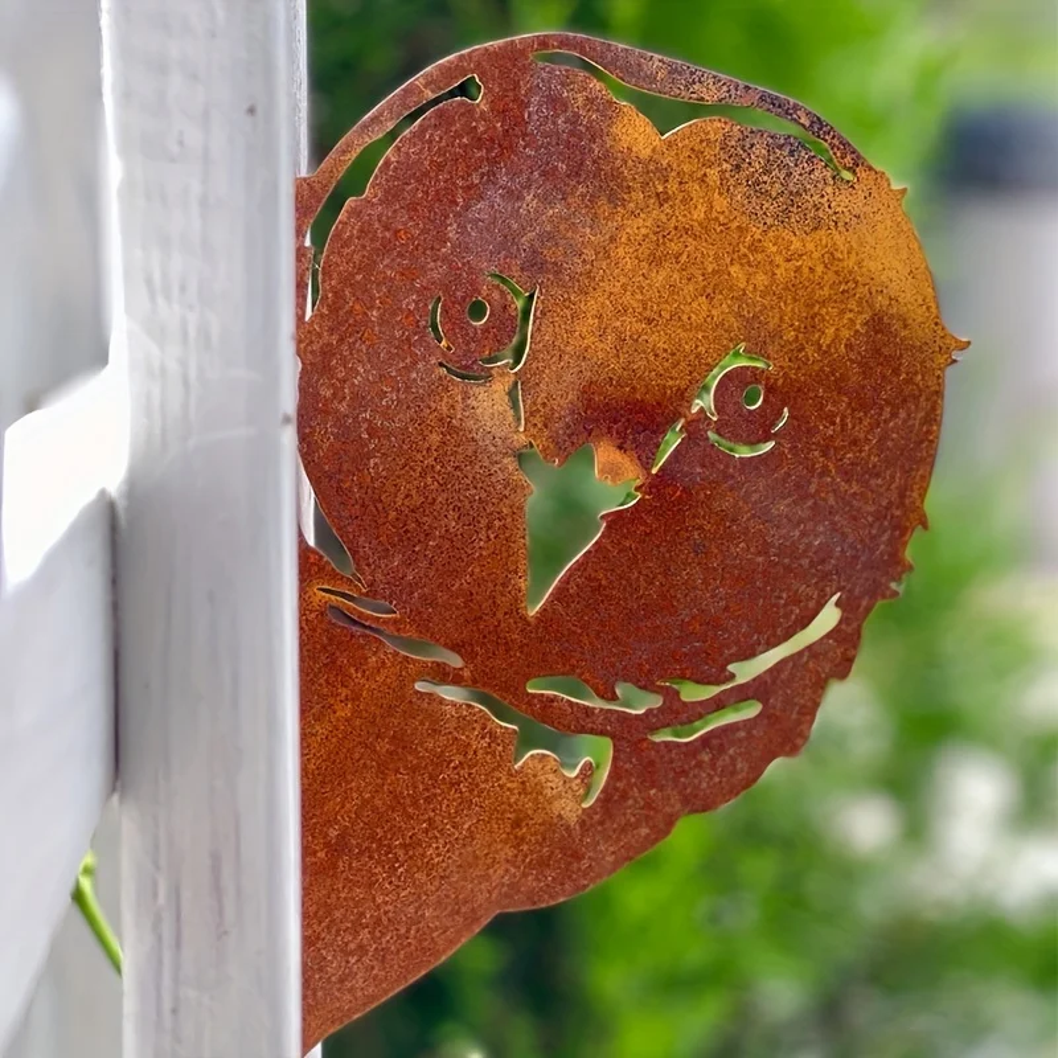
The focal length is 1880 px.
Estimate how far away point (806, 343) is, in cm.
45.8
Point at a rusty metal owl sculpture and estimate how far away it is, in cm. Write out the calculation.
Position in the image: (679, 438)
Opposite edges: (314, 1041), (710, 73)
Size in the image = √((710 - 314)² + (1041 - 73)²) = 1046 px
True size ≈ 25.0 cm
Distance from the camera = focal length · true size / size in the image = 1880 · 25.0 / 1046 = 44.9 cm
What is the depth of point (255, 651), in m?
0.412
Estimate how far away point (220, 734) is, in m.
0.413
